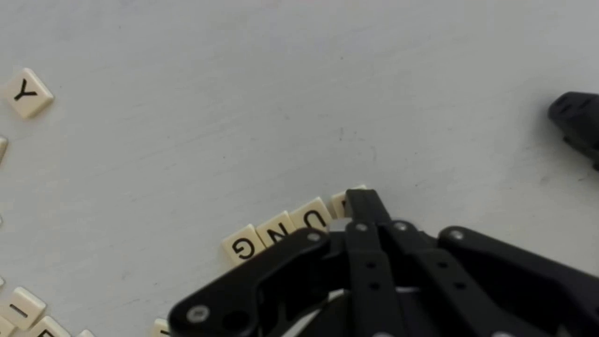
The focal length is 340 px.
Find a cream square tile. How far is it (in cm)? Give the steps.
Location: (28, 95)
Edge pixels: (13, 78), (40, 110)
Apparent span = sqrt((40 - 13)^2 + (110 - 78)^2) = 42 px
Real span: about 2.0 cm
Depth = focal length * real span / apparent span = 340 * 2.0 / 42 = 16.2 cm
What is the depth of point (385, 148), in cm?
17.6
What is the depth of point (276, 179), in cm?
18.0
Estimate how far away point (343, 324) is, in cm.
8.4
